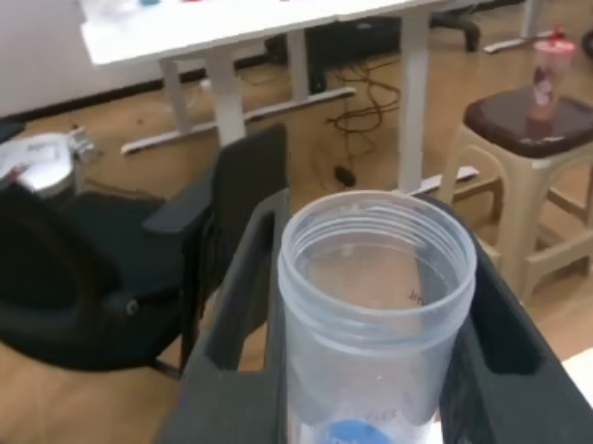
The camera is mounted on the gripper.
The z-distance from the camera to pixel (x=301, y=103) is 8.4 ft.
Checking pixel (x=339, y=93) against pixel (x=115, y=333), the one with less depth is pixel (x=115, y=333).
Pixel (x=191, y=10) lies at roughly 4.7 ft from the camera.
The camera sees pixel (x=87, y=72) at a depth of 9.1 ft.
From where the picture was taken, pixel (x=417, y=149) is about 5.7 ft away.
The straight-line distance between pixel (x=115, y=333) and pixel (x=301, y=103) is 6.5 ft.
